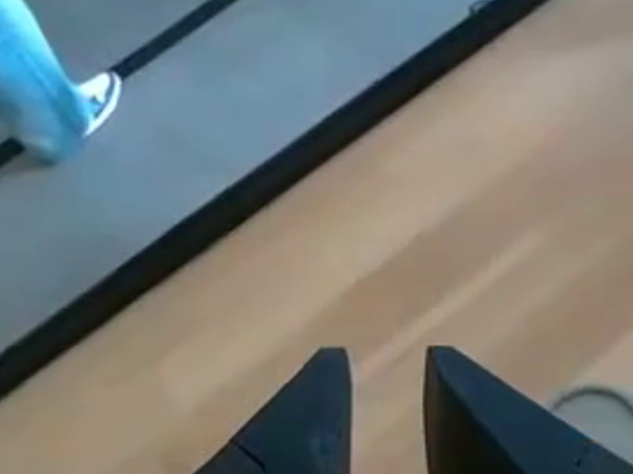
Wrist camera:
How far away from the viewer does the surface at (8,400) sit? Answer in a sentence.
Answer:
That's 20.9 inches.
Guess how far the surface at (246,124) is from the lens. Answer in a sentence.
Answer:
The depth is 70.6 inches.
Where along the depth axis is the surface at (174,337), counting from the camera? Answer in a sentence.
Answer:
That's 20.8 inches.
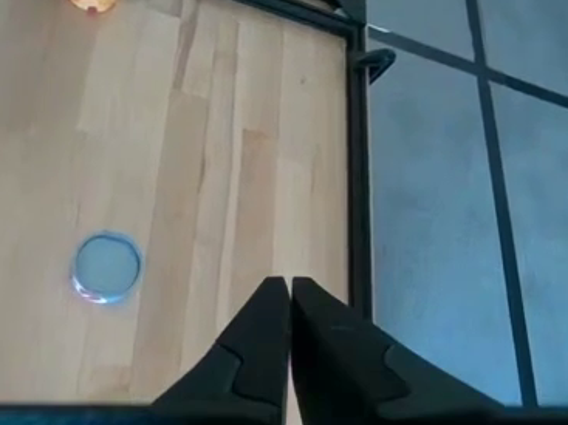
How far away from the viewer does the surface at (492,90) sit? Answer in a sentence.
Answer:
That's 90.9 inches.
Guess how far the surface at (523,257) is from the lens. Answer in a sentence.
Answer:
The depth is 80.4 inches.
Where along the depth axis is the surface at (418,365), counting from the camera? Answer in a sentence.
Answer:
That's 2.8 inches.
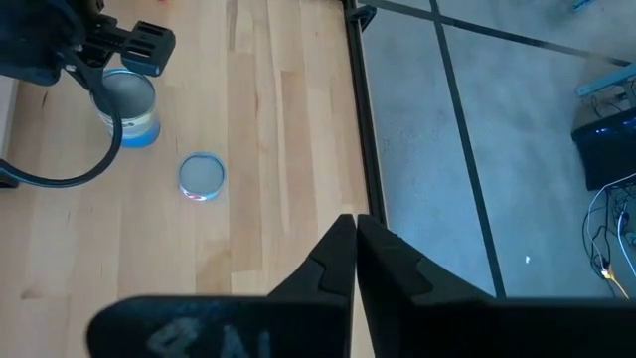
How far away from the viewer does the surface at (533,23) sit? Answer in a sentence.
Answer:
That's 103.0 inches.
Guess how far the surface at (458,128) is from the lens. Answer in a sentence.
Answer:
The depth is 77.1 inches.
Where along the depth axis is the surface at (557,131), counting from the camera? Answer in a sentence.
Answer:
That's 92.5 inches.
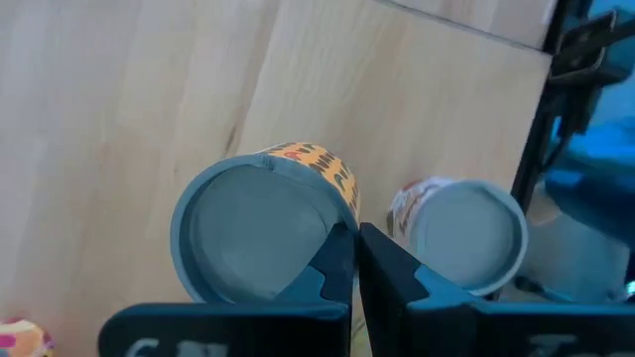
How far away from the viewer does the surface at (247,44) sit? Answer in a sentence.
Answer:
That's 10.5 inches.
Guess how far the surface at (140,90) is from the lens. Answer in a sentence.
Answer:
The depth is 10.4 inches.
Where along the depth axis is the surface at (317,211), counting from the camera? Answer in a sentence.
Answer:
That's 4.5 inches.
